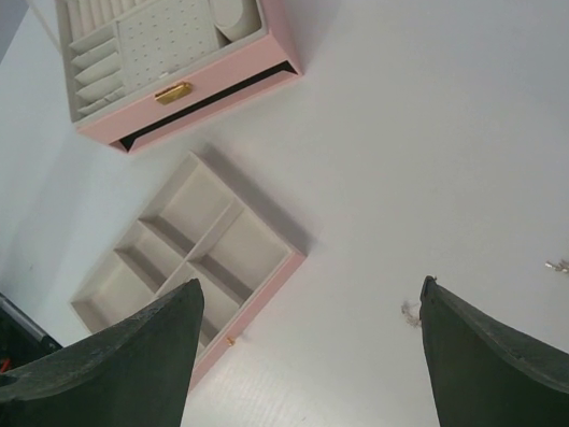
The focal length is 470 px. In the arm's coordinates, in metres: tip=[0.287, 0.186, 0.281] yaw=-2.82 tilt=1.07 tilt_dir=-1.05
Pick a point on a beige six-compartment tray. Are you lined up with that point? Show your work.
Beige six-compartment tray: pixel (198, 235)
Spot straight below the gripper: (421, 302)
Error right in the image ≈ -0.229 m
Error up in the image ≈ 0.071 m
Image right, in the arm's axes = (cos(yaw), sin(yaw)) = (cos(-2.82), sin(-2.82)) = (-0.949, -0.316)
Image up, in the arm's axes = (-sin(yaw), cos(yaw)) = (0.316, -0.949)
Move = error right * image right + error up * image up = -0.229 * (-0.949, -0.316) + 0.071 * (0.316, -0.949) = (0.240, 0.005) m
Target = tip + move = (0.287, 0.186) + (0.240, 0.005) = (0.527, 0.191) m
Length of the move = sqrt(0.240^2 + 0.005^2) = 0.240 m
Lined up (within 0.02 m)? 0.240 >= 0.02, so no
